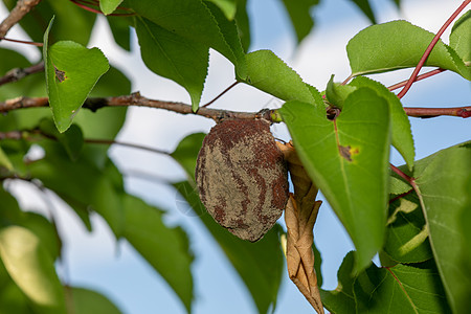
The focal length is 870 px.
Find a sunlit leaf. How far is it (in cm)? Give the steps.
Location: (349, 161)
Endpoints: (321, 105), (374, 253)
Apparent size = √((374 - 321)² + (253 - 105)²) = 157 px
Real size ≈ 4.4 cm
Depth = focal length × real size / apparent size = 870 × 4.4 / 157 = 24.4 cm
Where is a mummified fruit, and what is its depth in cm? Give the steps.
Location: (242, 177)
Endpoints: (232, 120), (253, 241)
Apparent size = √((253 - 232)² + (241 - 120)²) = 123 px
Real size ≈ 4.0 cm
Depth = focal length × real size / apparent size = 870 × 4.0 / 123 = 28.3 cm
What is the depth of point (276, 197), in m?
0.286
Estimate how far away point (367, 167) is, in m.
0.243
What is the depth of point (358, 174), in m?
0.244
